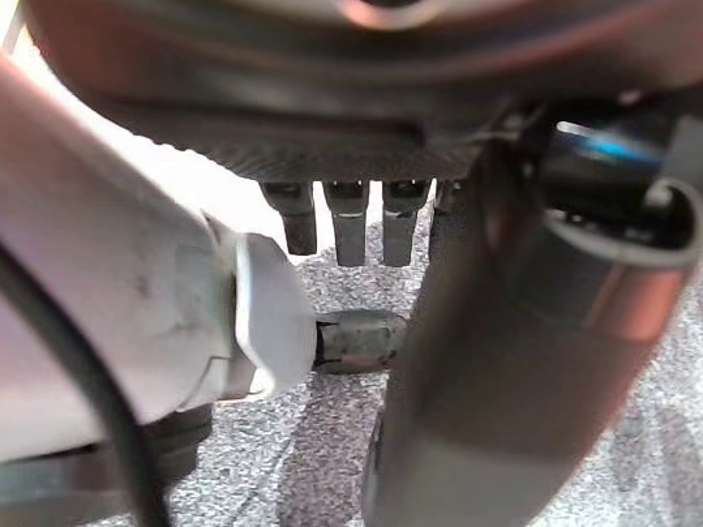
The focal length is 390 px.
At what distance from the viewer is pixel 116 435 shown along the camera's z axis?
80 mm

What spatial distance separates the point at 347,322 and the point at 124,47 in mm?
359

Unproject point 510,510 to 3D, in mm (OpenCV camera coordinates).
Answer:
(29, 45, 69)

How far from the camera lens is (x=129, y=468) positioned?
8.2 cm

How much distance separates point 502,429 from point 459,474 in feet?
0.043

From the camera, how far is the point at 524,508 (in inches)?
2.67

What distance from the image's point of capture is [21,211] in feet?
0.217

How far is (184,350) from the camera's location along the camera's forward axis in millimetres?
96

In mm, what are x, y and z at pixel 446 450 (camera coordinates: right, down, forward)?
(16, 31, 64)

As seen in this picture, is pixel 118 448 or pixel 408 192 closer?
pixel 118 448

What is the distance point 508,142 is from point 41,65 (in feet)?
1.914

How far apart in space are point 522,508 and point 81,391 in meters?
0.082

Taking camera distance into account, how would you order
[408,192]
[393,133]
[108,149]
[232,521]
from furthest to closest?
[232,521] → [408,192] → [108,149] → [393,133]

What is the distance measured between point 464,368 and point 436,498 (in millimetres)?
30

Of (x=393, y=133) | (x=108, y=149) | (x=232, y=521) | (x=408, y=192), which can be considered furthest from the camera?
(x=232, y=521)

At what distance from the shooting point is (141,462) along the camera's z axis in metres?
0.083

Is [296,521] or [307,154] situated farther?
[296,521]

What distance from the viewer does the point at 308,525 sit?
0.384 meters

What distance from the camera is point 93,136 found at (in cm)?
8.5

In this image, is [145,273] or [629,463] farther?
[629,463]

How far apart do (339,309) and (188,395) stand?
32.2 cm

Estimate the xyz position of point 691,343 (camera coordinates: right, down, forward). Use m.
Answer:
(0.390, 0.092, 0.439)

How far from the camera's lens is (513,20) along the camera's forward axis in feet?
0.155
